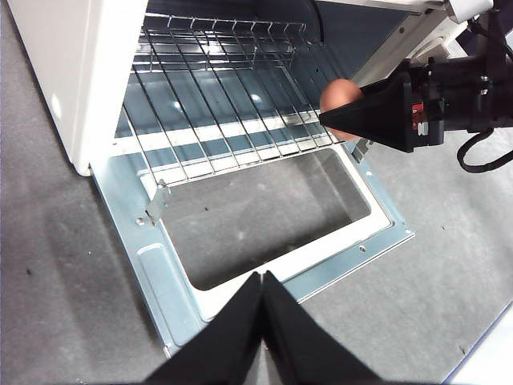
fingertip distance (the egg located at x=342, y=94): 25.3 cm
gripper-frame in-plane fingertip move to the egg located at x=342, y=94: right 7.2 cm and up 3.9 cm
